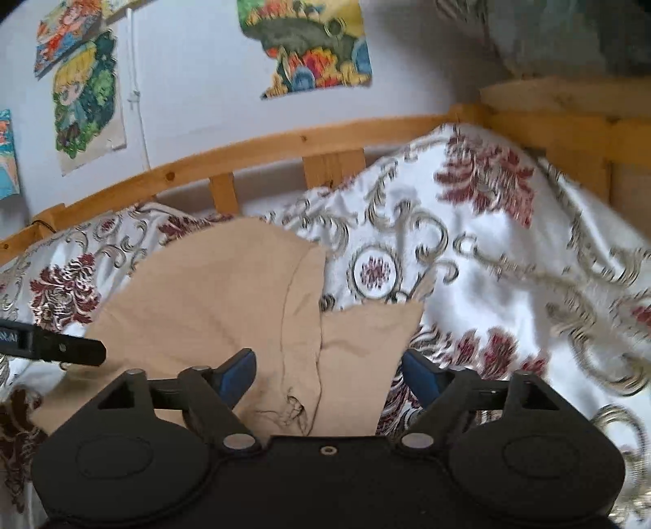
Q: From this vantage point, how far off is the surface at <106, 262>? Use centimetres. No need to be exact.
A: 46
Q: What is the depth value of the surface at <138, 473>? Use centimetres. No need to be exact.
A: 4
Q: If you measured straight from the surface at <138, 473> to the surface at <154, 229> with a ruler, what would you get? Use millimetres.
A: 605
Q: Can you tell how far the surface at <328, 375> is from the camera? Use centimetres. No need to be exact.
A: 17
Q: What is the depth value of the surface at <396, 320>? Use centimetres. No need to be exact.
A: 20
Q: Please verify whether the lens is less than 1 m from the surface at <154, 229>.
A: yes
